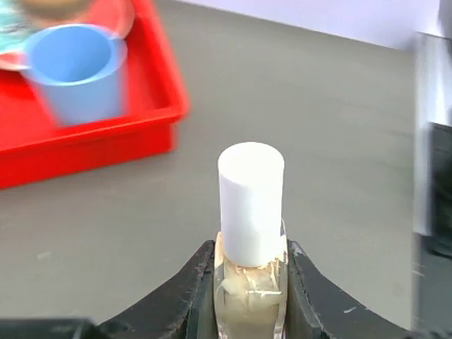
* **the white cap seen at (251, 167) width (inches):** 0.6
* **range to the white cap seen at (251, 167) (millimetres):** 93
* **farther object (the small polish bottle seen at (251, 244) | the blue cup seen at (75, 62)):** blue cup
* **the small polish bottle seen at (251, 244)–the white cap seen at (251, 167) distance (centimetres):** 2.1
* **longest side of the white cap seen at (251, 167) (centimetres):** 3.3
